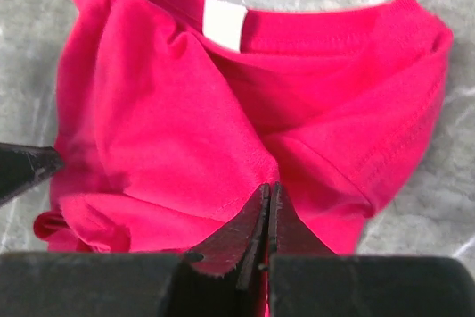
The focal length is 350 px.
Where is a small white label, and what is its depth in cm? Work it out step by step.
Pixel: (222, 23)
Endpoints: (218, 44), (226, 2)
Span in pixels = sqrt((226 - 218)^2 + (44 - 2)^2) = 43 px
Real span: about 2.3 cm
Depth = focal length * real span / span in pixels = 350 * 2.3 / 43 = 18.7 cm
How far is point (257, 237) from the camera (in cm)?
9.0
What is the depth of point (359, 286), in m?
0.03
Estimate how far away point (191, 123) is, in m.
0.21
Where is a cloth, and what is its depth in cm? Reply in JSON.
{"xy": [176, 121], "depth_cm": 21.1}
